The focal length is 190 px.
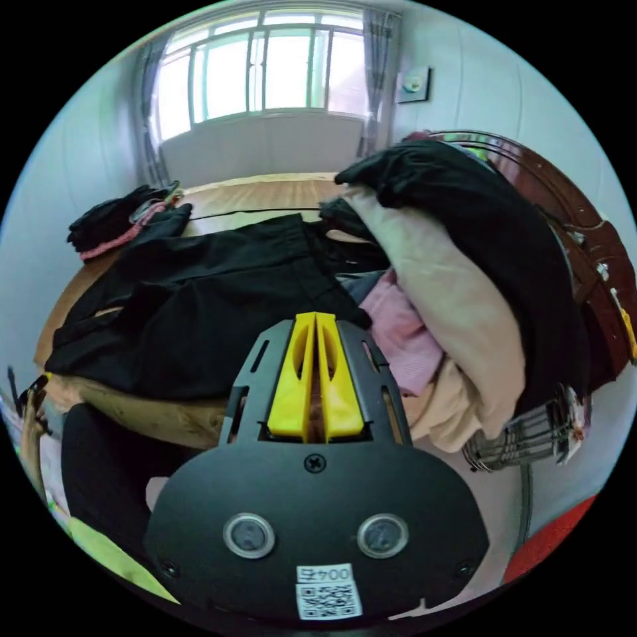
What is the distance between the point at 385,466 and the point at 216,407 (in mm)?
303

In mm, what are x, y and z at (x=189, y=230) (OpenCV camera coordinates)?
(-563, -401, 626)

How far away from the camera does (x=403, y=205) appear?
13.61 inches

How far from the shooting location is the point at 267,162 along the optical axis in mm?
1607

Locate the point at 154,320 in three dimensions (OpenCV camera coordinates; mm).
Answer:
(-344, -5, 296)

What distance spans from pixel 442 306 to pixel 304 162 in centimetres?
233.3

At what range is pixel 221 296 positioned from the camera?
14.51 inches

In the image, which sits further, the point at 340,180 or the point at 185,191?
the point at 185,191

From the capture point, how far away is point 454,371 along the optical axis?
0.956 feet

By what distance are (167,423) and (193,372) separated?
133mm

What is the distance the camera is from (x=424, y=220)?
1.033 ft

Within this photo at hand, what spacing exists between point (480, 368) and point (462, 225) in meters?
0.247

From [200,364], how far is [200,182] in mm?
2548

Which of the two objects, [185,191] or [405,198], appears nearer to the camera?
[405,198]

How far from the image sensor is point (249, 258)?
1.515ft

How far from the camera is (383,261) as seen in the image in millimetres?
466

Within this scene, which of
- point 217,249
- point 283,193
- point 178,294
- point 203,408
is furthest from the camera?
point 283,193

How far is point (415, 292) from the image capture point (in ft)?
0.967

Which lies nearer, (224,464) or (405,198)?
(224,464)

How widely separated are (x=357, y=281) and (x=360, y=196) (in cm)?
34.4

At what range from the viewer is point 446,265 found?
0.900ft

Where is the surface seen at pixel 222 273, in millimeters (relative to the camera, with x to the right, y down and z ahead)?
(-246, -126, 423)

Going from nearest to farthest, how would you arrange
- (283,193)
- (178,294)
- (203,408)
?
(203,408), (178,294), (283,193)
